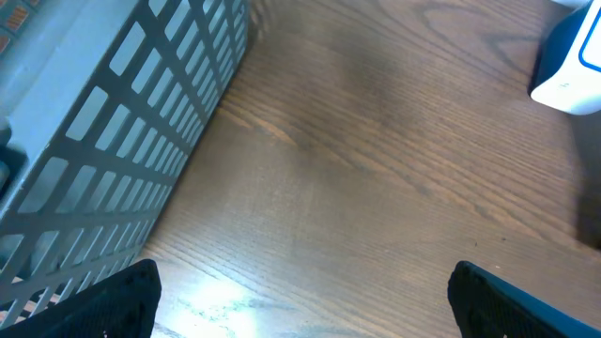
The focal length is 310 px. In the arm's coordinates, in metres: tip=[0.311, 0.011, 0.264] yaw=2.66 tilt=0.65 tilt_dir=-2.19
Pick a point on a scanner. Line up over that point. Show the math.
Scanner: pixel (573, 65)
Where the gripper would land: (277, 240)
Offset right in the picture ~ 0.347 m
Offset up in the picture ~ 0.208 m
Picture right, in the arm's axes = (cos(yaw), sin(yaw)) = (cos(2.66), sin(2.66)) = (-0.886, 0.463)
Picture up, in the arm's axes = (-sin(yaw), cos(yaw)) = (-0.463, -0.886)
Move = offset right * picture right + offset up * picture up = 0.347 * (-0.886, 0.463) + 0.208 * (-0.463, -0.886) = (-0.404, -0.024) m
Goal = tip + move = (0.311, 0.011) + (-0.404, -0.024) = (-0.093, -0.013) m
Distance to move = sqrt((-0.404)**2 + (-0.024)**2) = 0.405 m
Lined up already (within 0.02 m)? 0.405 >= 0.02, so no
